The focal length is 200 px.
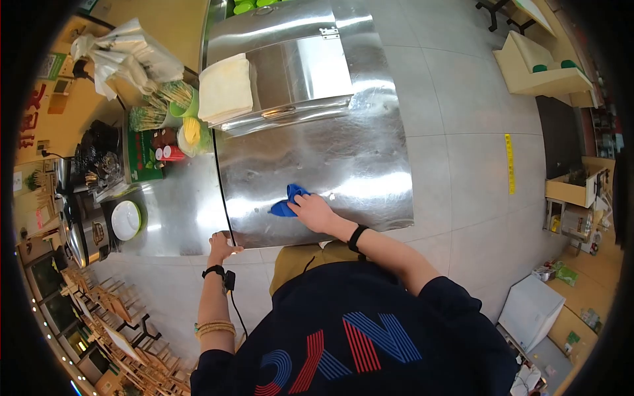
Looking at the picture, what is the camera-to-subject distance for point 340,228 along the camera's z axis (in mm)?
542

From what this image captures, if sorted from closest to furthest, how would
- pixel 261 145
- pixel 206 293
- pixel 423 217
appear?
1. pixel 206 293
2. pixel 261 145
3. pixel 423 217

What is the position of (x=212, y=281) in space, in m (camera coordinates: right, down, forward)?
(-0.281, 0.211, 0.438)

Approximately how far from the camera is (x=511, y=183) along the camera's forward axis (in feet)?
4.49

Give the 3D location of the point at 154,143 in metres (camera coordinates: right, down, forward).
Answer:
(-0.617, -0.206, 0.538)

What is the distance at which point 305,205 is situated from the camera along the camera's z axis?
1.923 ft

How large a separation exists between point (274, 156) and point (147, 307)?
10.068 ft

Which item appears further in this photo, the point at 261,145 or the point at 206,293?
the point at 261,145

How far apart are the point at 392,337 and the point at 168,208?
243.3 cm

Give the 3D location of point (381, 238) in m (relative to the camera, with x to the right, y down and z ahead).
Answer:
(0.145, 0.095, 0.468)

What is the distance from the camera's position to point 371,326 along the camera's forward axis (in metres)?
0.23

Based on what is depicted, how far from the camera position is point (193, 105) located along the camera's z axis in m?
0.50

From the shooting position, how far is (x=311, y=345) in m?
0.23

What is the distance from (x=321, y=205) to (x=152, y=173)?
0.68m

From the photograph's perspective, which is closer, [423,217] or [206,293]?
[206,293]

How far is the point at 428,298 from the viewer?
0.27 meters

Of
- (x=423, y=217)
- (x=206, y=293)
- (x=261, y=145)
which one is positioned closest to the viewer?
(x=206, y=293)

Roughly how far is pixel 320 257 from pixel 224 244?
0.32 meters

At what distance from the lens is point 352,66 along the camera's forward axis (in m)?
0.57

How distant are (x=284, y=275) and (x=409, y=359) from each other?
1.539 feet

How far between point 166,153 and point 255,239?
18.11 inches

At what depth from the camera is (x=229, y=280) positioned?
0.52 metres
